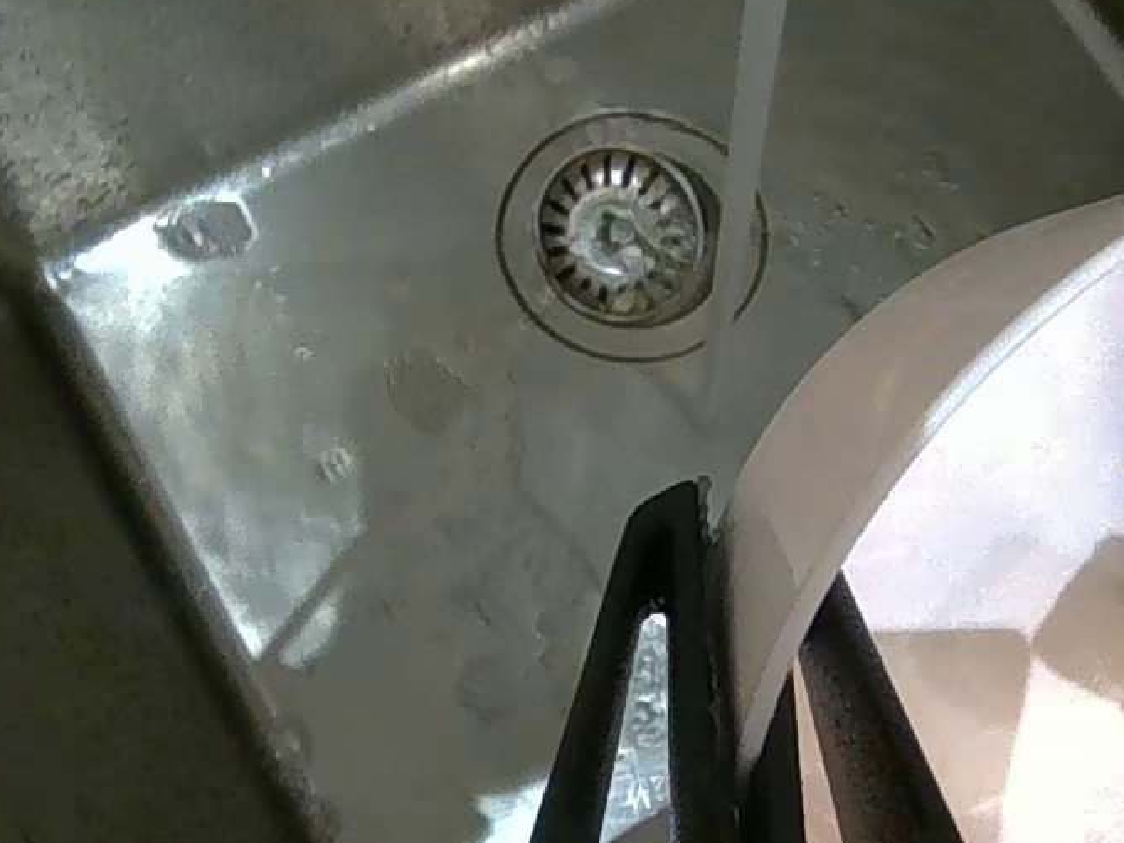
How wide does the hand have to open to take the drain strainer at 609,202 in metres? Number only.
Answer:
0.096
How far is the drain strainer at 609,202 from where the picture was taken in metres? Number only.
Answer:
0.486
